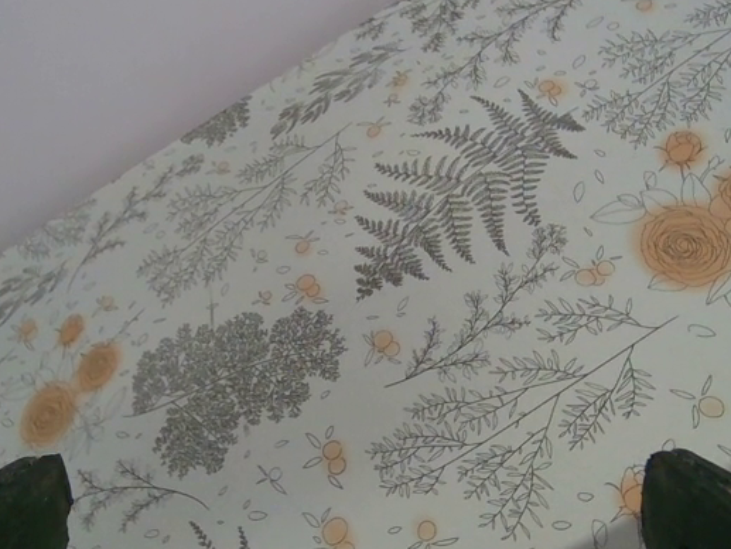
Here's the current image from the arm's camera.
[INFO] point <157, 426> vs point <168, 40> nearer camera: point <157, 426>
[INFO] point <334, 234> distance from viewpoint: 36.0 centimetres
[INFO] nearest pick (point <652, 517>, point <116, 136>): point <652, 517>
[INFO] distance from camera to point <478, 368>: 29.9 centimetres
